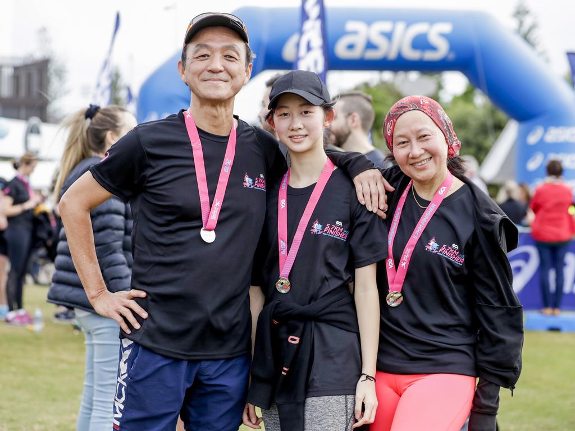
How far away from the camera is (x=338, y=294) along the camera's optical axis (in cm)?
245

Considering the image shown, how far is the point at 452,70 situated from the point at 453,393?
974 cm

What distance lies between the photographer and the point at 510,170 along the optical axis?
22.6 m

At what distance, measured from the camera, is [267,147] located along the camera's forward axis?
8.89 feet

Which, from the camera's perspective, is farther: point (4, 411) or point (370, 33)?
point (370, 33)

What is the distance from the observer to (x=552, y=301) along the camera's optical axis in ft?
29.2

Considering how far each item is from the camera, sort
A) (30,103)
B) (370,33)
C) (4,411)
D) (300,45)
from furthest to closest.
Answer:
(30,103) → (370,33) → (300,45) → (4,411)

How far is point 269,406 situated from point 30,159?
23.7 feet

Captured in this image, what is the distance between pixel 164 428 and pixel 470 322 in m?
1.24

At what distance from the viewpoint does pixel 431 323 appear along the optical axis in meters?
2.47

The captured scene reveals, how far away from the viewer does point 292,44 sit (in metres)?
10.4

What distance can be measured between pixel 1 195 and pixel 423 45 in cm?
699

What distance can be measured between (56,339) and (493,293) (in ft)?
21.4

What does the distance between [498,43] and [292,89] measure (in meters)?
9.18

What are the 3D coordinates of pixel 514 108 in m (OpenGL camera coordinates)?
(3.93, 1.86, -11.10)

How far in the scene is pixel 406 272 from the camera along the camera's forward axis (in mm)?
2500

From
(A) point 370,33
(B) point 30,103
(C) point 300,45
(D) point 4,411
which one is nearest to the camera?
(D) point 4,411

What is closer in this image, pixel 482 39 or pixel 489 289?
pixel 489 289

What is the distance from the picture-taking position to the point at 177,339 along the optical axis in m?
2.36

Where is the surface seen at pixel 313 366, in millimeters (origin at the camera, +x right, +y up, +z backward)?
(97, -561, -2389)

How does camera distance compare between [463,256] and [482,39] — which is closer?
[463,256]

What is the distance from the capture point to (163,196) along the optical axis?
2.40 metres

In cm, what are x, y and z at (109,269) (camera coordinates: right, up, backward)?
(-95, -29, -345)
